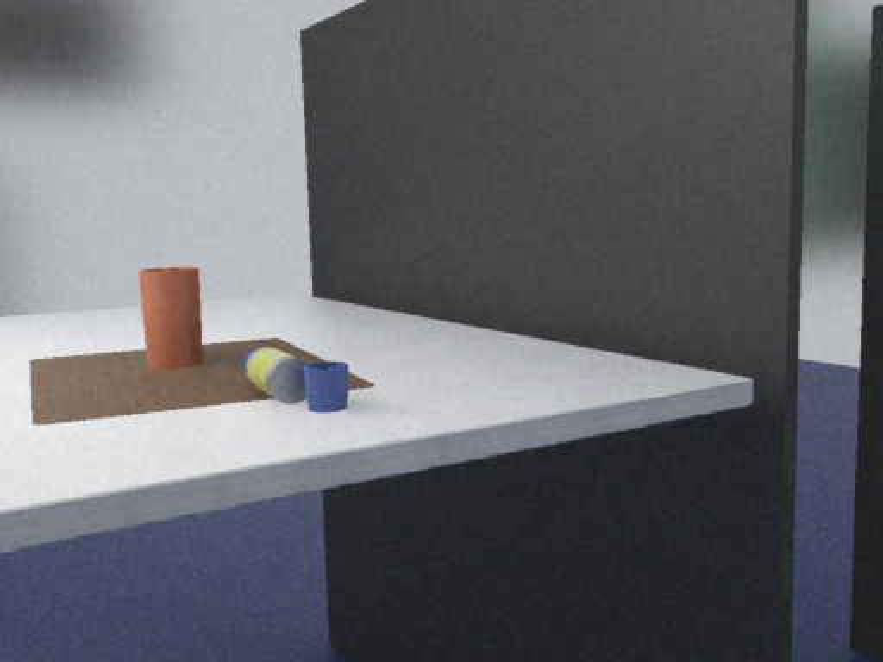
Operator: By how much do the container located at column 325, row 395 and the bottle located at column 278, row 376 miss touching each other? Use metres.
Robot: Approx. 0.013 m
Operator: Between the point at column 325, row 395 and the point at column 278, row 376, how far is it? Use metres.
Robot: Approx. 0.060 m
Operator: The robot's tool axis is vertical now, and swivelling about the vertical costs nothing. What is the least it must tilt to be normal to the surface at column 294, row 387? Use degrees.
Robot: Approx. 90°
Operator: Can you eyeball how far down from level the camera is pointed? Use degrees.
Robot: Approx. 8°
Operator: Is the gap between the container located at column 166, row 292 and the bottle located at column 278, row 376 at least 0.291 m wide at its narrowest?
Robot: No
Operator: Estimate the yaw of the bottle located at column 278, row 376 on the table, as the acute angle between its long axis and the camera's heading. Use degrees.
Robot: Approx. 27°
